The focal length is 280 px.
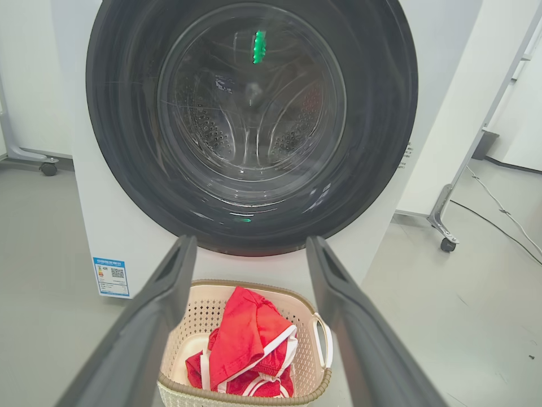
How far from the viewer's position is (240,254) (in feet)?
1.602

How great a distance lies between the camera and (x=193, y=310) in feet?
1.663

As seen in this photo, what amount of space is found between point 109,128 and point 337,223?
37.9 centimetres

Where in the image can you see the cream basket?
(199, 317)

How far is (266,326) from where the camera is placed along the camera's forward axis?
0.443m

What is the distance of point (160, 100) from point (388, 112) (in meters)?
0.331

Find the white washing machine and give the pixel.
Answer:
[121,226]

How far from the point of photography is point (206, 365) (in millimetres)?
438

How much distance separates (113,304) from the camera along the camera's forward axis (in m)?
0.531

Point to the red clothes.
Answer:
(244, 345)

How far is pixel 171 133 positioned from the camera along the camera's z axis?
0.441m

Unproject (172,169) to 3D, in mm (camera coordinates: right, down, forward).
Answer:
(-163, -56, 452)

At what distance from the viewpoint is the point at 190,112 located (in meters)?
0.449

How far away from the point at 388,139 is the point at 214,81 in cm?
27.9

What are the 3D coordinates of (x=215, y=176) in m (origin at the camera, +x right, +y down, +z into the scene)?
(-0.096, -0.048, 0.482)

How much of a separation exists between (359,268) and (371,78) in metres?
0.329

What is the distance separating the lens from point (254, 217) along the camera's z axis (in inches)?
18.71
